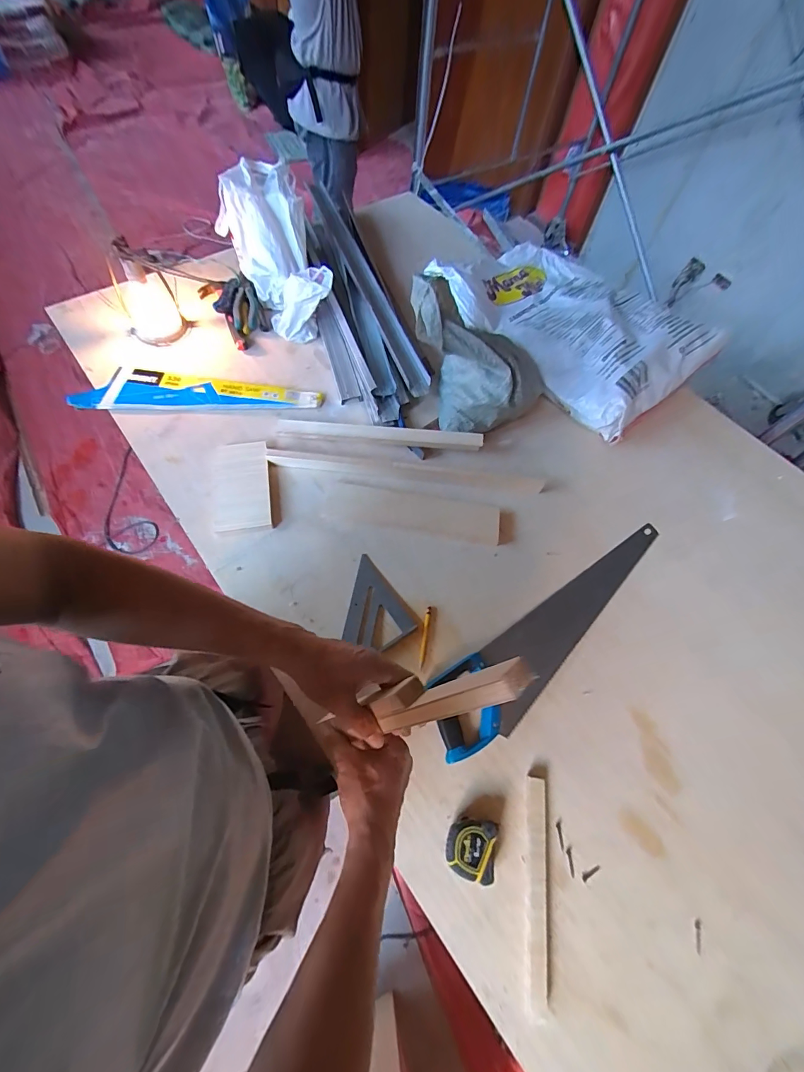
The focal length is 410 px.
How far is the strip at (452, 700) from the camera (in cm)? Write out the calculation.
Edge pixels: (375, 715), (530, 671)
True span across the view ~ 14.8 cm
Span in pixels = sqrt((530 - 375)**2 + (715 - 671)**2) = 161 px
Depth = focal length * true span / span in pixels = 410 * 14.8 / 161 = 37.7 cm
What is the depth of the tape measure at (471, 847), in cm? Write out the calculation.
Edge pixels: (471, 818), (471, 882)
True span across the view ~ 9.3 cm
Span in pixels = 882 - 818 = 64 px
Depth = focal length * true span / span in pixels = 410 * 9.3 / 64 = 59.6 cm
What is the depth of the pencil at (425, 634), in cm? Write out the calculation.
Edge pixels: (429, 606), (420, 669)
True span across the view ~ 11.6 cm
Span in pixels = sqrt((429 - 420)**2 + (669 - 606)**2) = 64 px
Depth = focal length * true span / span in pixels = 410 * 11.6 / 64 = 74.3 cm
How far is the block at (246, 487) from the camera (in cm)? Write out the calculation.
Edge pixels: (242, 443), (242, 531)
True span across the view ~ 18.3 cm
Span in pixels = 531 - 443 = 88 px
Depth = focal length * true span / span in pixels = 410 * 18.3 / 88 = 85.3 cm
